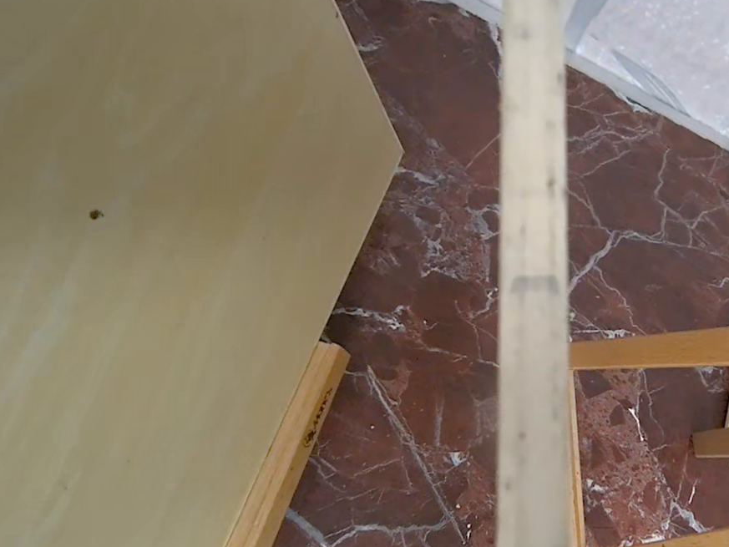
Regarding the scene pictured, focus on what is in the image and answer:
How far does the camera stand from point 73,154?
0.239 m

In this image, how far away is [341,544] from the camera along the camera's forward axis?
0.392 meters

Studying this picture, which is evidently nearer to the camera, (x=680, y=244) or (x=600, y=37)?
(x=680, y=244)

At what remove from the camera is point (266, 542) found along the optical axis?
0.347 meters

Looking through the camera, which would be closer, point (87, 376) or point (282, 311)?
point (87, 376)

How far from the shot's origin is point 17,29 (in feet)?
0.717

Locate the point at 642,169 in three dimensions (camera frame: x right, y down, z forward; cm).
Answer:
(25.9, -9.4, 49.2)

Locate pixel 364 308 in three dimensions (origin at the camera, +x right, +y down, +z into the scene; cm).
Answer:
(0.4, 2.6, 44.6)

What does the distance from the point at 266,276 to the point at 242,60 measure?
100 mm

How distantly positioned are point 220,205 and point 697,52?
1.450ft

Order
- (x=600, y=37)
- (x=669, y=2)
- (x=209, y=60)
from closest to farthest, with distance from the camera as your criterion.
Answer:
(x=209, y=60)
(x=669, y=2)
(x=600, y=37)

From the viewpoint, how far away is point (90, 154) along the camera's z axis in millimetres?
244

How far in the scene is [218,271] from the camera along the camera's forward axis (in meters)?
0.304

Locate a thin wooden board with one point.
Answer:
(534, 277)

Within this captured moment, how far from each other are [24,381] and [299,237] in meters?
0.149

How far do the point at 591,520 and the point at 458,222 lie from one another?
0.250m

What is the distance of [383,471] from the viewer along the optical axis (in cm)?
40.7

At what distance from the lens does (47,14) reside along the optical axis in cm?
22.5
